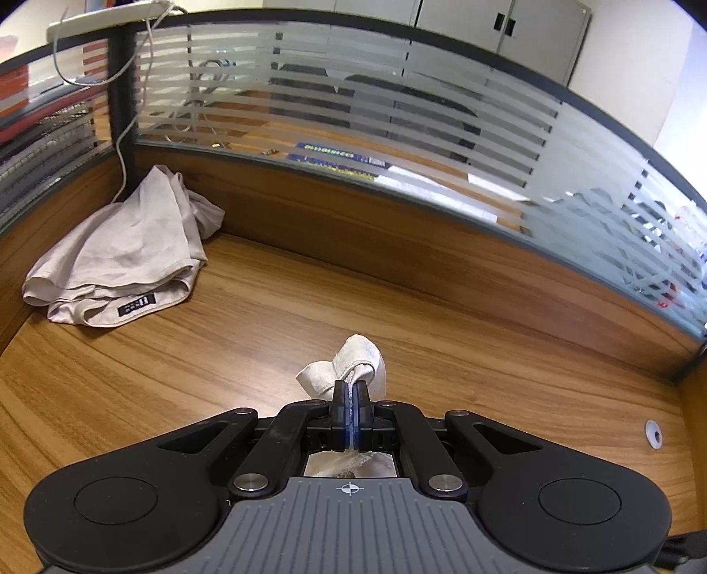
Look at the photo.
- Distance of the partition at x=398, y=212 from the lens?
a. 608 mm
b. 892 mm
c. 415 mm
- c.
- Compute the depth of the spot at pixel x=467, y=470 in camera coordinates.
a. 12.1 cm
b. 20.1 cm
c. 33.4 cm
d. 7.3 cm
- d.
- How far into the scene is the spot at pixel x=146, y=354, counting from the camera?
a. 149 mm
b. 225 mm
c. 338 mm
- c.
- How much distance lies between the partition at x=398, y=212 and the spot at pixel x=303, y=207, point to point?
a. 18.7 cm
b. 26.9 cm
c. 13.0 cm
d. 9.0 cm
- c.
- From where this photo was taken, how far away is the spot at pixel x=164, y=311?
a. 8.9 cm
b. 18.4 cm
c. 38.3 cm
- c.
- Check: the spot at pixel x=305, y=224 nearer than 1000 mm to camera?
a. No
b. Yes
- b.
